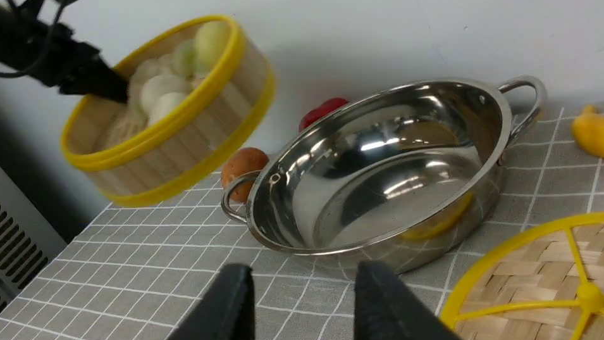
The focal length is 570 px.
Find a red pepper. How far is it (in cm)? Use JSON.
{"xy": [322, 110], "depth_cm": 72.8}
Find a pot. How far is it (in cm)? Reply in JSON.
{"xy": [384, 171], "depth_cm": 65.0}
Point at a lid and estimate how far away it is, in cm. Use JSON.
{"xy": [561, 297], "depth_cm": 37.5}
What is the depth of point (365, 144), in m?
0.665
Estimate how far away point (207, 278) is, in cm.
67.7
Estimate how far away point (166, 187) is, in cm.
53.4
